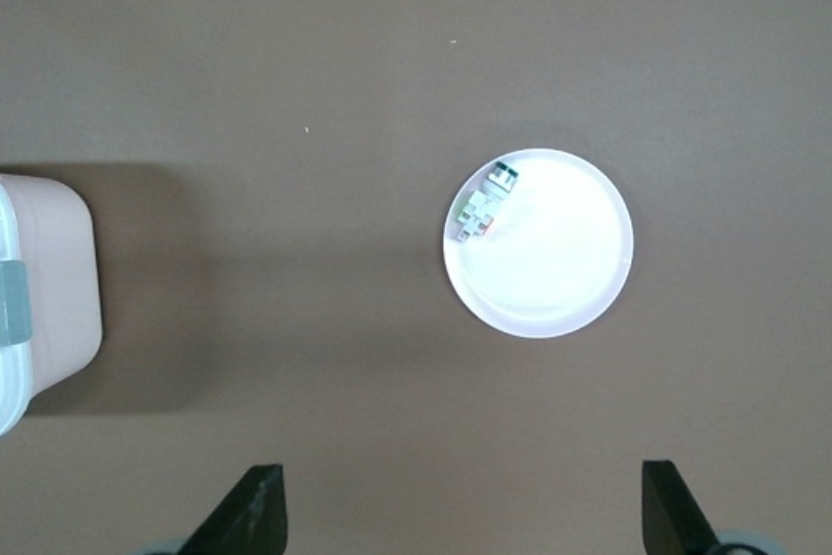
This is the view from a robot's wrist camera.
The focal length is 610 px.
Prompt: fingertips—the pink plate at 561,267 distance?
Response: 44.9 centimeters, roughly.

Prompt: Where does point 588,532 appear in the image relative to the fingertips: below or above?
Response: In the image, point 588,532 is below the fingertips.

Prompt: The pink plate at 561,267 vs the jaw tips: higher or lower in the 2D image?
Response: The pink plate at 561,267 is higher in the 2D image.

